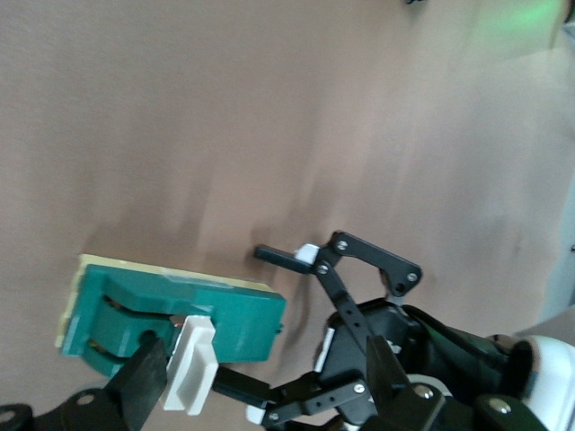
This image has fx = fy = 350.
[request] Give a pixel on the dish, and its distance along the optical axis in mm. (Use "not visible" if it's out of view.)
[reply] not visible
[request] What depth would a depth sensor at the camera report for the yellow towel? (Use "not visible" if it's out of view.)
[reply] not visible
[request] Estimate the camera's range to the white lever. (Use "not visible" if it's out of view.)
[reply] Approx. 151 millimetres
